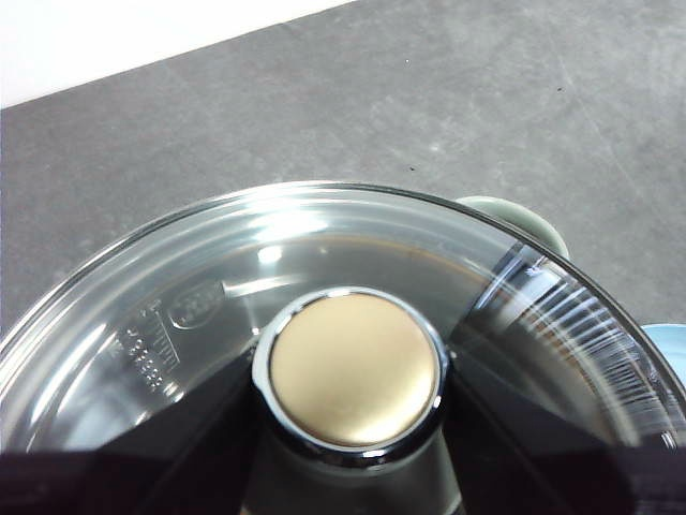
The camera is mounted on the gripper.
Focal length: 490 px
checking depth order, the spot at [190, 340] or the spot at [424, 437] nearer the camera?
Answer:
The spot at [424, 437]
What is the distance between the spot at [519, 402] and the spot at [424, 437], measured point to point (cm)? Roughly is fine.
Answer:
2 cm
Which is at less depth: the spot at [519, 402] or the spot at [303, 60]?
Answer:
The spot at [519, 402]
